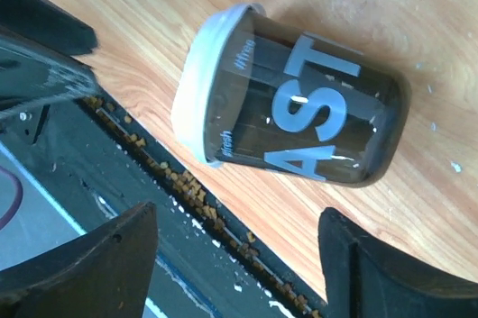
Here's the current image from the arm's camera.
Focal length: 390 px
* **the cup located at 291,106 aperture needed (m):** 0.068
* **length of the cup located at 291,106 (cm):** 10.4
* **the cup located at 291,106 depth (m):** 0.172
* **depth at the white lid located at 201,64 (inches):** 6.8
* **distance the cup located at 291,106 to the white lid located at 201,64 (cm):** 4.5
